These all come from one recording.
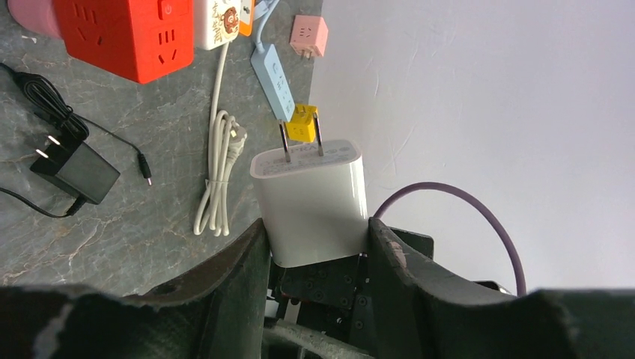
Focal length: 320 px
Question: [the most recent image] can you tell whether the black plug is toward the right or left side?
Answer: left

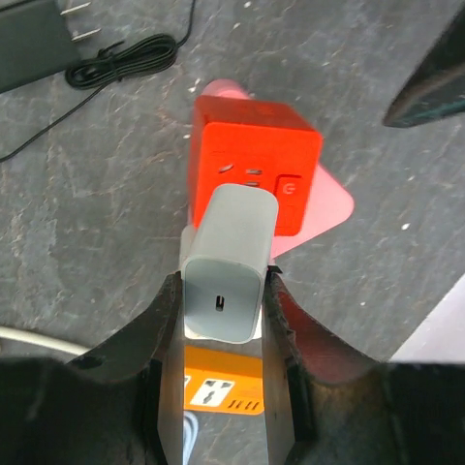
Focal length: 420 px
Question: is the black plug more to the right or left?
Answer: left

